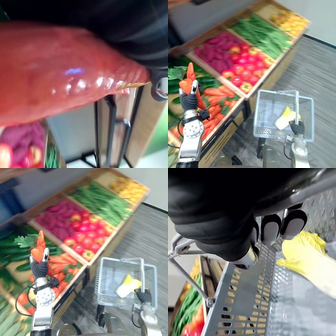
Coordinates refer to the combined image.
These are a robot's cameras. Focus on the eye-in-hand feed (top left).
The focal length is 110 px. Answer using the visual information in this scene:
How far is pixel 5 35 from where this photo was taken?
6.2 cm

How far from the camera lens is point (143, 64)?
0.271ft

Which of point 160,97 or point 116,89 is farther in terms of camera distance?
point 160,97

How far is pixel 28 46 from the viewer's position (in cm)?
6.0

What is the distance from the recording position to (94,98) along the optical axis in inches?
2.70

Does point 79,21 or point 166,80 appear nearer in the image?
point 79,21

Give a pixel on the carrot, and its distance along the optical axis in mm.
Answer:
(46, 77), 52 mm

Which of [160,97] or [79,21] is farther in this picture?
[160,97]

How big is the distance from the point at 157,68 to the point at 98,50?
54mm

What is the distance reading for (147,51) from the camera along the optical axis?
0.228ft

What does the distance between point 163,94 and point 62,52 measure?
0.401 feet

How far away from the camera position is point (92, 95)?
66 millimetres

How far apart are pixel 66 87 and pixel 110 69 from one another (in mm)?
35

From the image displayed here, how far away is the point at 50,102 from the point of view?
0.196 ft

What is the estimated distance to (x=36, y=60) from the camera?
51 millimetres

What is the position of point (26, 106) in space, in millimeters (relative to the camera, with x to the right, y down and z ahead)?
(-38, 15, 68)

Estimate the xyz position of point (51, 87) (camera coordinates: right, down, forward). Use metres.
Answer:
(-0.017, 0.002, 0.055)

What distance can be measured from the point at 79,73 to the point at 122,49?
3.7 centimetres
